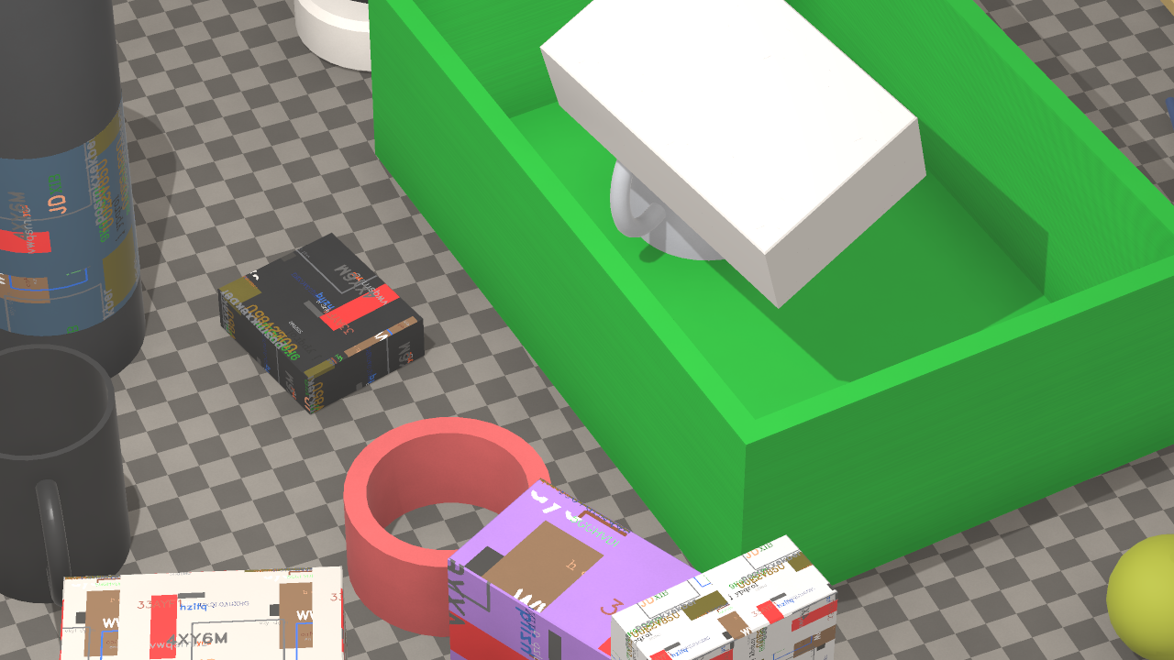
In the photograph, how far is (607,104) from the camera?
187.6 centimetres

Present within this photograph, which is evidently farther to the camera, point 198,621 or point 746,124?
point 746,124

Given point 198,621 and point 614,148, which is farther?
point 614,148

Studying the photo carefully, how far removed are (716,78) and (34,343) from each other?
0.359 metres

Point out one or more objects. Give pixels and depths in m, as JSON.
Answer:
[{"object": "box", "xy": [740, 126], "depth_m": 1.861}]

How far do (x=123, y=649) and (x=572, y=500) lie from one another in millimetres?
213

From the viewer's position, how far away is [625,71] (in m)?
1.883

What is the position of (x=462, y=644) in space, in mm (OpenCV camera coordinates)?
(-56, 143, 1786)

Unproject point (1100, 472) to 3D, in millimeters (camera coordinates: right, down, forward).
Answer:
(249, 69, 1909)

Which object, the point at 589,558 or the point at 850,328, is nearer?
the point at 589,558

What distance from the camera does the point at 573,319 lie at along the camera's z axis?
1897 millimetres

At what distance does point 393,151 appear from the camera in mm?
2052

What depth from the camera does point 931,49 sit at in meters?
2.017

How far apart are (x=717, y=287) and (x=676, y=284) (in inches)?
0.83

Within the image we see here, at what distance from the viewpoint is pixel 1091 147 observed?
6.242ft

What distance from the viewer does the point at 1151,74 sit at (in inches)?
83.78

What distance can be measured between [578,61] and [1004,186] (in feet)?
0.813

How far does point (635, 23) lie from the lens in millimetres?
1892
